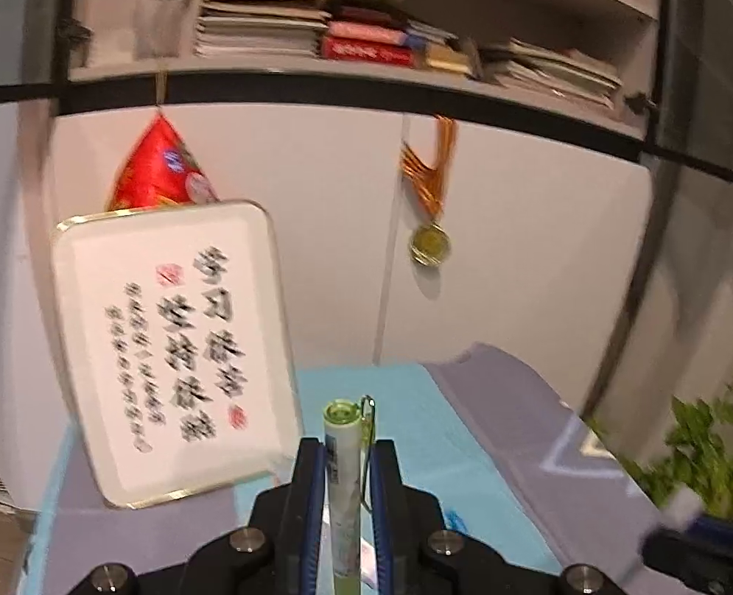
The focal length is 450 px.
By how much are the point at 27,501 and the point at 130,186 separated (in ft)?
2.373

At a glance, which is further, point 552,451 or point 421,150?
point 421,150

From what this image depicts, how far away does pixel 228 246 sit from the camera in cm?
36.9

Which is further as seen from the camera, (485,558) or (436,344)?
(436,344)

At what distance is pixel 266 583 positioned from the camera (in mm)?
67

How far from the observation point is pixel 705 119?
653 millimetres

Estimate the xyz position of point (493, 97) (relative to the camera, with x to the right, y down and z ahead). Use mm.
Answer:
(202, -323, 654)

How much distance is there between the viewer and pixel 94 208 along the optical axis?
1.837ft

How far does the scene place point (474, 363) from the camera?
1.983ft

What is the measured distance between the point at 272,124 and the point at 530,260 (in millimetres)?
489

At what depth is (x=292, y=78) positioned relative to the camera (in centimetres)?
58.2

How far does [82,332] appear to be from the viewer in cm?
30.2

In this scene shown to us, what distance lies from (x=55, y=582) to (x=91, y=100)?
60.2 centimetres

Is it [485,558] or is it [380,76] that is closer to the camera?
[485,558]

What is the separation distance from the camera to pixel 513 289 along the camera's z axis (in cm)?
78.7

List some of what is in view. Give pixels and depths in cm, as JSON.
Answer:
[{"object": "green pen", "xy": [343, 507], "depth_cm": 12.1}]

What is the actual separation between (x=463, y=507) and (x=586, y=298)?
623mm

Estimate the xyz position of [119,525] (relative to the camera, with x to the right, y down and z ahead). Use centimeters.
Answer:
(-20.2, 18.2, 29.4)
